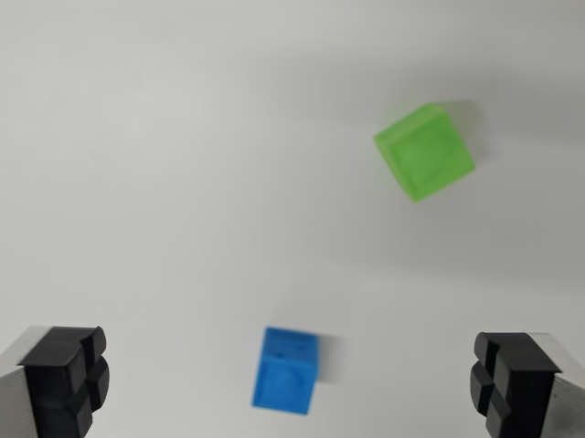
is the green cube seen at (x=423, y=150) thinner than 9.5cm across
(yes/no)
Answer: yes
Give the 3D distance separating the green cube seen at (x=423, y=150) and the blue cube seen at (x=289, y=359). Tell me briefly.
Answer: 22.0cm
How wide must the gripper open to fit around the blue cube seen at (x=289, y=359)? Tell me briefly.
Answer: Just about 5.4cm.
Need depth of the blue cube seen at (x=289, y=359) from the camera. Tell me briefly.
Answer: Estimated at 42.4cm.
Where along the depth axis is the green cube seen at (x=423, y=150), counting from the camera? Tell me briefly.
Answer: Depth: 36.4cm.
